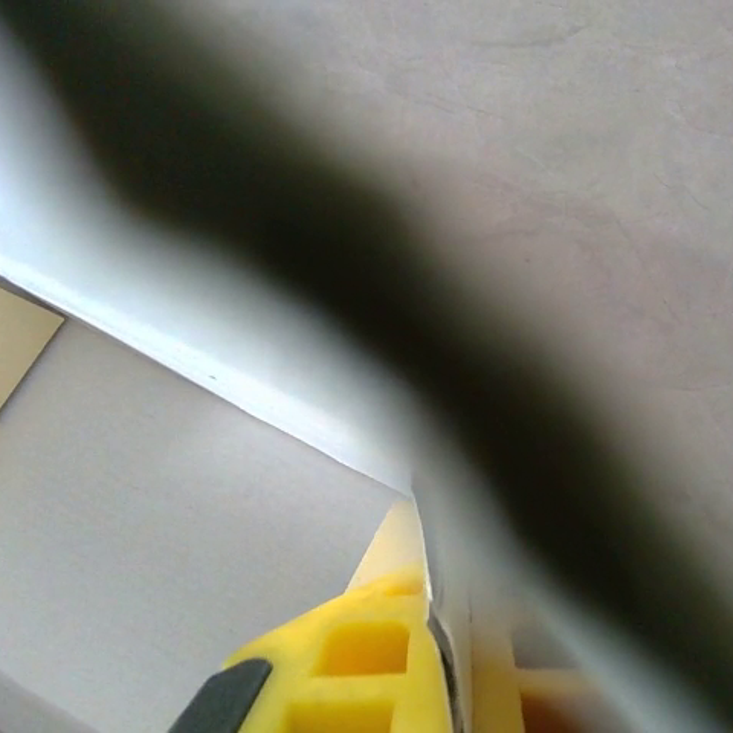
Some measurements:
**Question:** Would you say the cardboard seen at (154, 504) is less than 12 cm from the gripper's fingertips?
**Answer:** No

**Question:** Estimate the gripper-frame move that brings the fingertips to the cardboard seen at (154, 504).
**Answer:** Left 12.8 cm, down 9.1 cm, forward 13.2 cm

